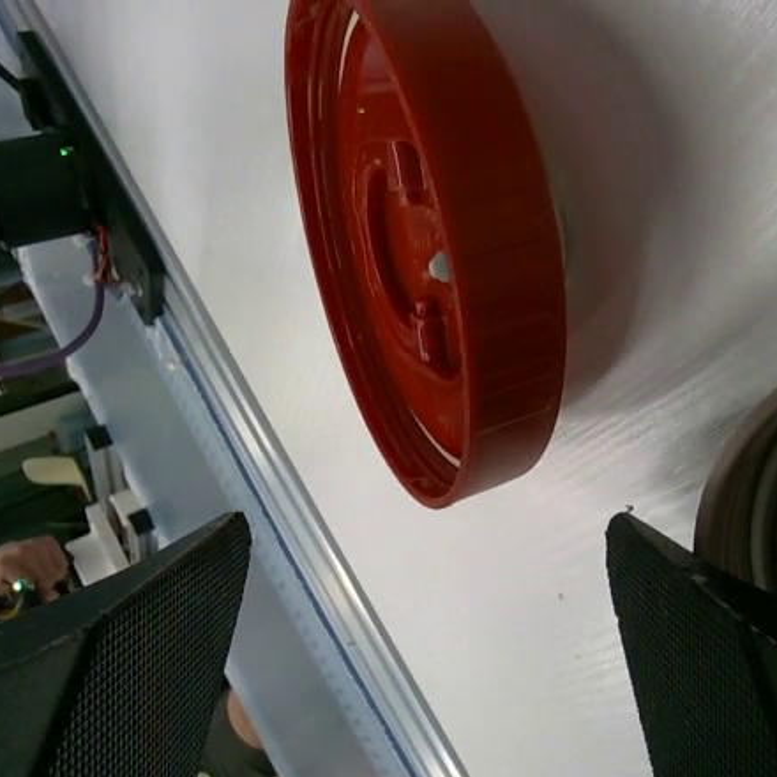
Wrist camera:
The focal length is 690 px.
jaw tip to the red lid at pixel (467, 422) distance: 3 cm
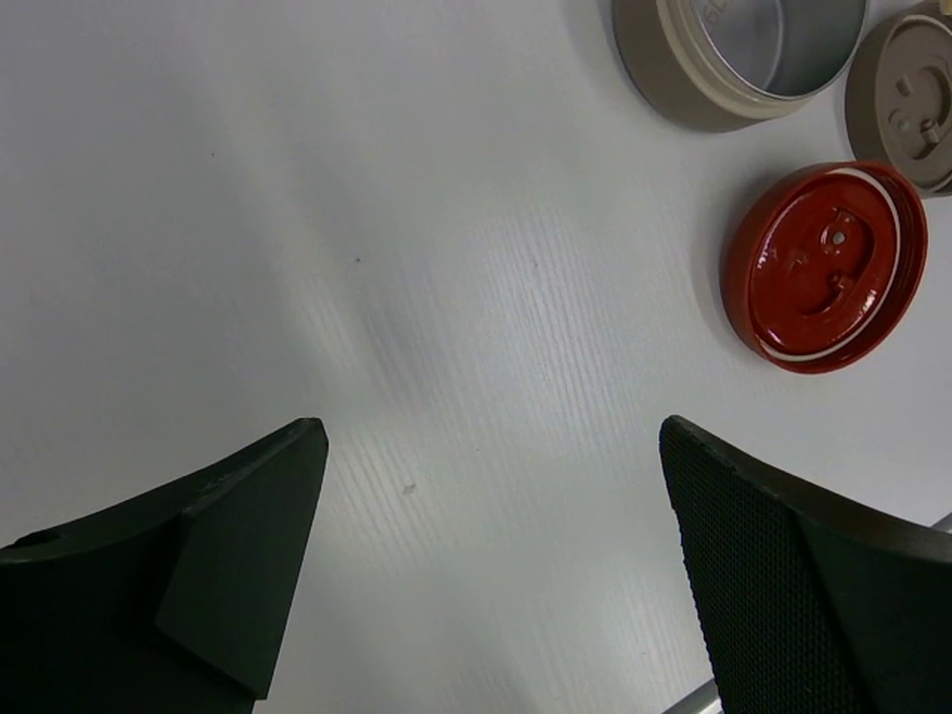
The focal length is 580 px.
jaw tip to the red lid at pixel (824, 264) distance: 27 cm
